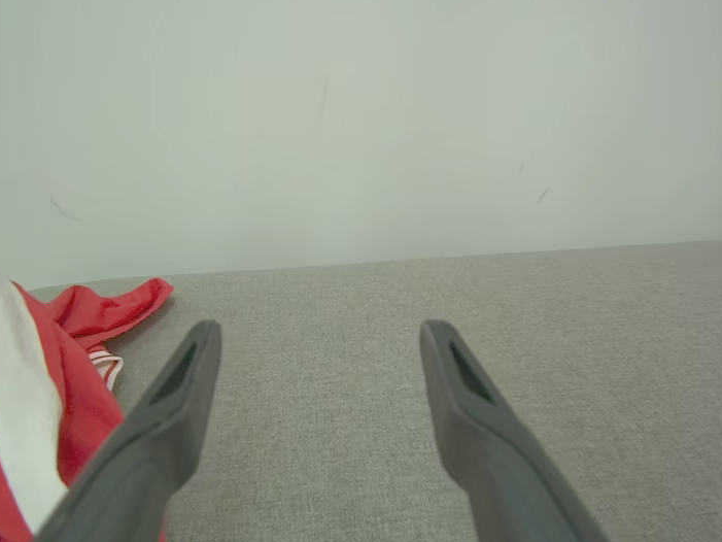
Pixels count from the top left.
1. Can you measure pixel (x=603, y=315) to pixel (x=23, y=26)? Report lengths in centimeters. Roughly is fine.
~57 centimeters.
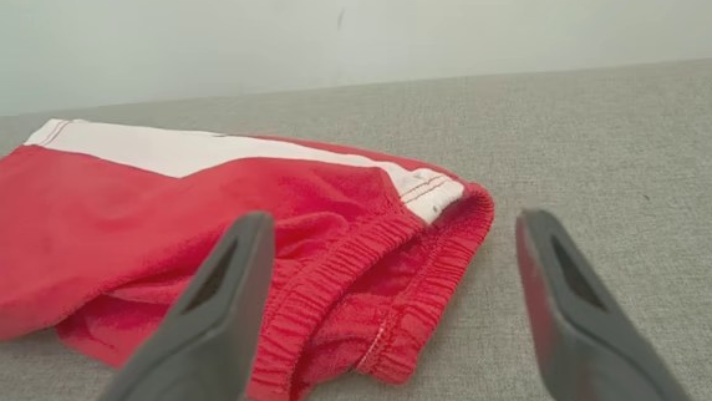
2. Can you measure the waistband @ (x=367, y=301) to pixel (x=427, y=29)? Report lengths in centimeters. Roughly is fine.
~40 centimeters.
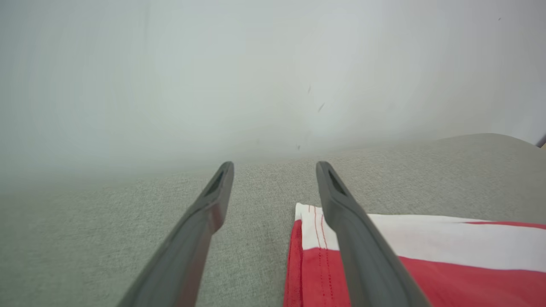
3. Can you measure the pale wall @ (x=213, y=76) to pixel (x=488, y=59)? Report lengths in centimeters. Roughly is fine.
~58 centimeters.
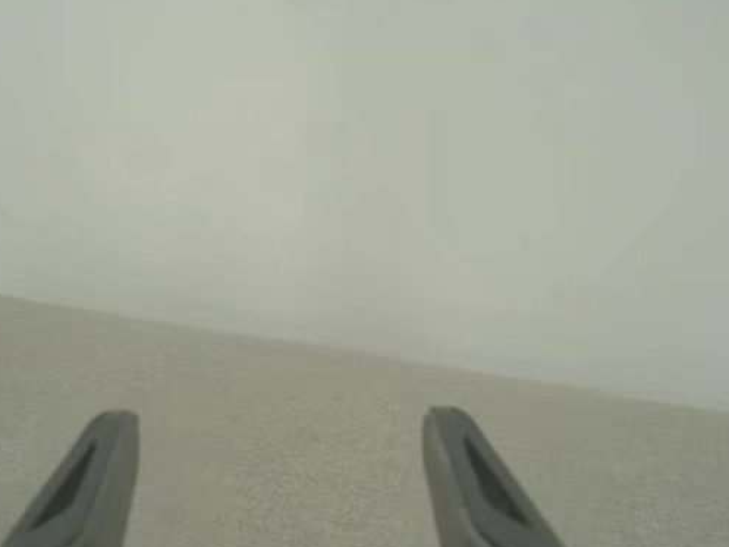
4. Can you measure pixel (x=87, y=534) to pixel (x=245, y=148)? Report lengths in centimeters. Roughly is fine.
~54 centimeters.
